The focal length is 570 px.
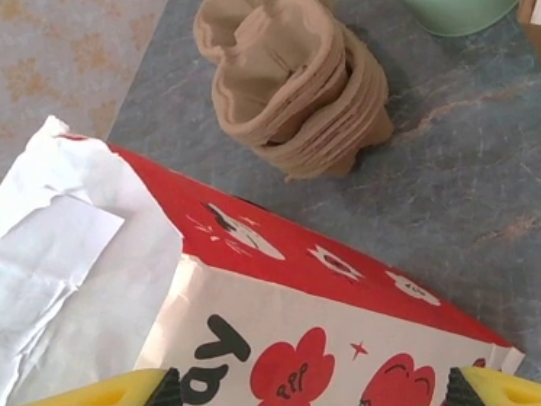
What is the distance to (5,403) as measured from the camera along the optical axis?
0.897ft

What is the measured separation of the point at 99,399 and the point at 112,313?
0.208 metres

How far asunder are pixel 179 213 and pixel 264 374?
2.13 inches

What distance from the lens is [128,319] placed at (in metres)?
0.287

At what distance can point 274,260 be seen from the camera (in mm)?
197

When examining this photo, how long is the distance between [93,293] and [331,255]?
114mm

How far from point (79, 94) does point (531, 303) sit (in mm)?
653

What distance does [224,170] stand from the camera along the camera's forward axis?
0.564 meters

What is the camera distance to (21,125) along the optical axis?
0.749m

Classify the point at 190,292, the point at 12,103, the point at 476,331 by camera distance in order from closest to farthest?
the point at 190,292 < the point at 476,331 < the point at 12,103

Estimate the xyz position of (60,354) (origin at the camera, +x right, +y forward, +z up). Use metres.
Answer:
(-0.099, 0.279, -0.072)

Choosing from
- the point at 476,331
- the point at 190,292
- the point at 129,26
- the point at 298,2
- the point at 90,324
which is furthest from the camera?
the point at 129,26

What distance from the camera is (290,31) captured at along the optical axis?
41.7cm

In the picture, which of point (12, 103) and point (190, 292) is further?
point (12, 103)

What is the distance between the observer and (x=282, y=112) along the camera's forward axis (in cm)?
36.2

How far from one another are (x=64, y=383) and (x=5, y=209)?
100 mm

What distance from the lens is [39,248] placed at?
24.7 cm

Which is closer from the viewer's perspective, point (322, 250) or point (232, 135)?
point (322, 250)

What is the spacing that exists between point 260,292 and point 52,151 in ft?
0.366

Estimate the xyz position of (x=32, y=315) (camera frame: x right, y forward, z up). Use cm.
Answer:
(-10.6, 26.3, -5.0)

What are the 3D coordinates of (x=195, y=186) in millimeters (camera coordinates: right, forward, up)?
(-31, 235, 7)

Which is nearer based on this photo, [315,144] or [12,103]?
[315,144]

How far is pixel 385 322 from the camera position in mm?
212
